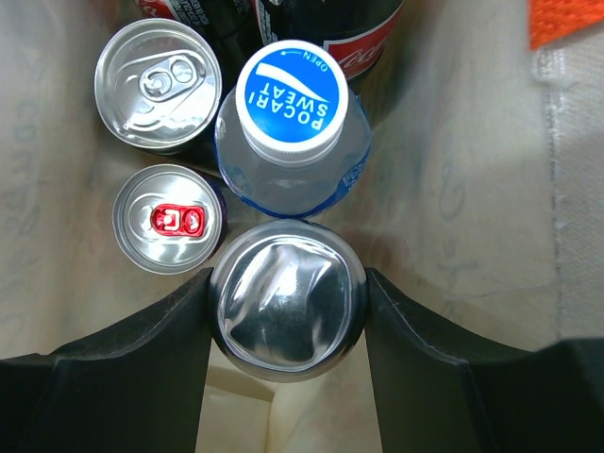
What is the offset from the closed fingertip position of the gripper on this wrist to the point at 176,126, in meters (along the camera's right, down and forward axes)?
(-0.048, -0.063, 0.008)

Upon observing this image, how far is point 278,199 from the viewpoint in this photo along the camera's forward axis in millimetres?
135

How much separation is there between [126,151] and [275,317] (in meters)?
0.120

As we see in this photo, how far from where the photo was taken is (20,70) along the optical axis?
0.134 m

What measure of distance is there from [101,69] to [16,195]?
0.062 meters

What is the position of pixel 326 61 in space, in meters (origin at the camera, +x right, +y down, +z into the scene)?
(0.006, -0.044, 0.097)

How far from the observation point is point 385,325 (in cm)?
9.9

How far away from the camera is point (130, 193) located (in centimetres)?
17.1

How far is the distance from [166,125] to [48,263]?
8.7 cm

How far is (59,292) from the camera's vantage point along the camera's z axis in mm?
182

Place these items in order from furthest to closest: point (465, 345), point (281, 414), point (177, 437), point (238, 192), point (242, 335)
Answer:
1. point (281, 414)
2. point (238, 192)
3. point (242, 335)
4. point (177, 437)
5. point (465, 345)

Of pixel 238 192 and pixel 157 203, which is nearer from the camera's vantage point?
pixel 238 192

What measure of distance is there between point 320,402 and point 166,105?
0.561ft

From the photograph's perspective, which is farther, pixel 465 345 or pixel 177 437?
pixel 177 437

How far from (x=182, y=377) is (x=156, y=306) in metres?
0.021

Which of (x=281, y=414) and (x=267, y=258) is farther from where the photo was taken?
(x=281, y=414)

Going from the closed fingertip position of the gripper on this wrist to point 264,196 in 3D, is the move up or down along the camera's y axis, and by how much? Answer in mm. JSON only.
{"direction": "up", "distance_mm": 31}

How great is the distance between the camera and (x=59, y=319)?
0.610 feet

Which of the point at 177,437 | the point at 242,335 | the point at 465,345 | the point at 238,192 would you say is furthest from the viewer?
the point at 238,192

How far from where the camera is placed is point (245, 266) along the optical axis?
0.407ft

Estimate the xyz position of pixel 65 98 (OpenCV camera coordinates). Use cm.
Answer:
(-10.1, -5.5, 15.5)

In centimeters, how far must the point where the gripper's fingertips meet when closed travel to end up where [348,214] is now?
11.8

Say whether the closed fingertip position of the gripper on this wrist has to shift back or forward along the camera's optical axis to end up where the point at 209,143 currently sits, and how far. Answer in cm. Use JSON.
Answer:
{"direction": "forward", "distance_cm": 2.1}

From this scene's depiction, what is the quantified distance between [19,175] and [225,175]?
0.276 feet

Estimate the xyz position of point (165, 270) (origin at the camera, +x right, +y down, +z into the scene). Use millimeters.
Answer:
(-66, 20, 175)

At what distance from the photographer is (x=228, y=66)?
17.5 centimetres

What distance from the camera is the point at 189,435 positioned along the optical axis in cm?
10.4
